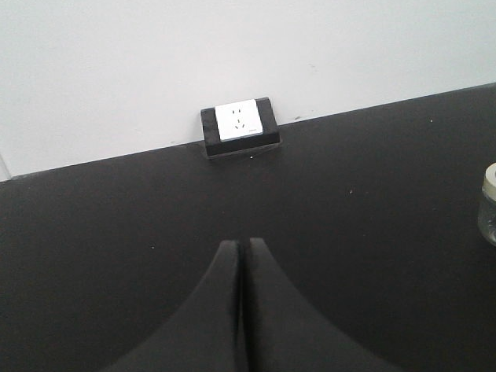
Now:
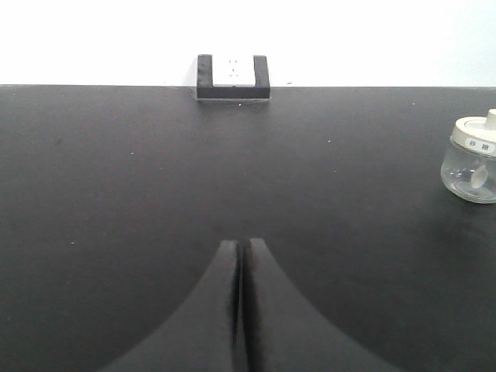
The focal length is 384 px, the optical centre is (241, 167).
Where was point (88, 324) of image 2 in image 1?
out of view
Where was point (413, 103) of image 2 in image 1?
[431, 119]
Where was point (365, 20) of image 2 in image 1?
[363, 41]
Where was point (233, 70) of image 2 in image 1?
[238, 121]
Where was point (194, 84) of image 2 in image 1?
[202, 138]
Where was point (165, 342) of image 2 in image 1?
on the gripper
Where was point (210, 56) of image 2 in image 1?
[213, 109]
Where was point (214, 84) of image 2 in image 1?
[222, 139]
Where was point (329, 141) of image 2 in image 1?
[351, 190]
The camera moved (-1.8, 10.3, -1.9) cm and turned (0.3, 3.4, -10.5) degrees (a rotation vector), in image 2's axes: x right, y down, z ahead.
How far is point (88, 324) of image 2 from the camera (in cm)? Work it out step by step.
Same point in image 1: out of view, so can't triangulate
Estimated depth ≈ 28.3 cm
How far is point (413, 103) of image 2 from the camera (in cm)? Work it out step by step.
Same point in image 1: (431, 119)
Lens distortion: small
Corrected for the turn = (431, 119) rotated by (-0.3, -3.4, 10.5) degrees = (409, 155)
Shift in y = 155 − 103 = 52 px
Pixels from centre = 155 − 167 = -12 px
Depth = (focal length × move down − pixels from centre × move ahead) ÷ shift = (384 × 10.3 − (-12) × (-1.9)) ÷ 52 = (3955.2 − 22.8) ÷ 52 = 3932.4 ÷ 52 = 75.6 cm
